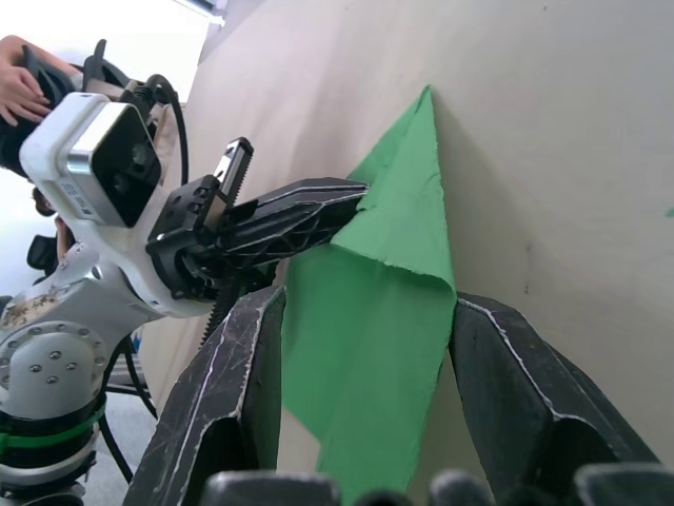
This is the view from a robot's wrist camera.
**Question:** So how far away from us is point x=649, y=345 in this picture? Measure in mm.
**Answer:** 82

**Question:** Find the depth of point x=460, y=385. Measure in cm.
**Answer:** 8.7

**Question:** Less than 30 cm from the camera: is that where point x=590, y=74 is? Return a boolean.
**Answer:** true

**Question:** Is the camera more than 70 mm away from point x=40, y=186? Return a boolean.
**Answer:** true

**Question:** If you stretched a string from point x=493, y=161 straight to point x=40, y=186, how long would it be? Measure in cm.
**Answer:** 15.2

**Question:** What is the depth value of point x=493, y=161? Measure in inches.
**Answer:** 4.8

